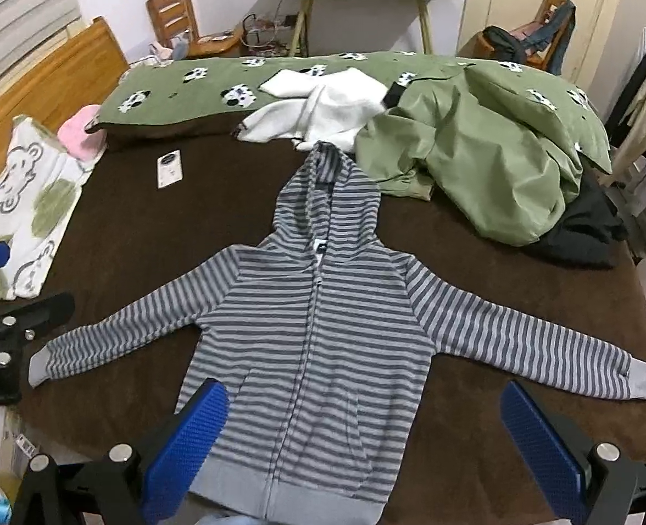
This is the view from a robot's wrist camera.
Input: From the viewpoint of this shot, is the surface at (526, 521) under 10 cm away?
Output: No
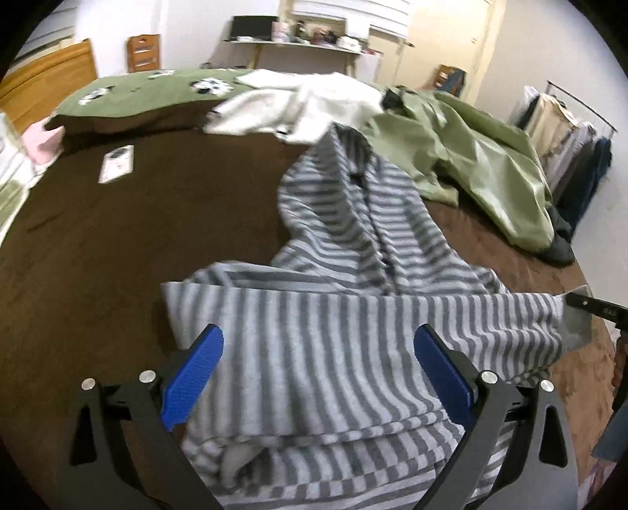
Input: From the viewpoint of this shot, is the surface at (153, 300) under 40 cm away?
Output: Yes
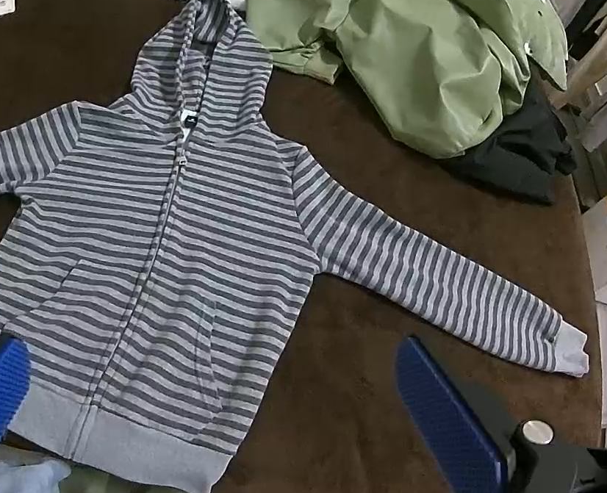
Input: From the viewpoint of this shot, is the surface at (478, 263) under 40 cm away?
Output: No
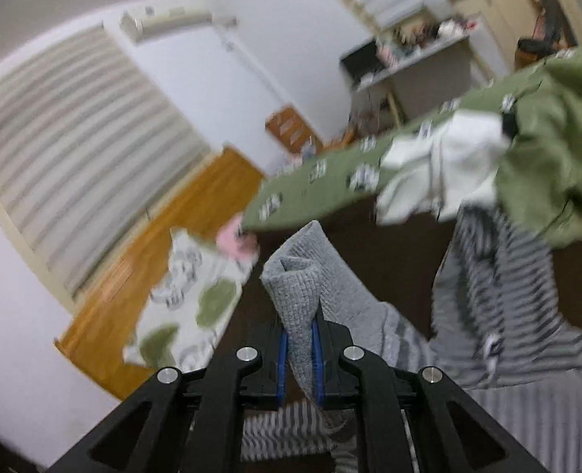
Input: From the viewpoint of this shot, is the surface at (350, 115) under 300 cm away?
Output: Yes
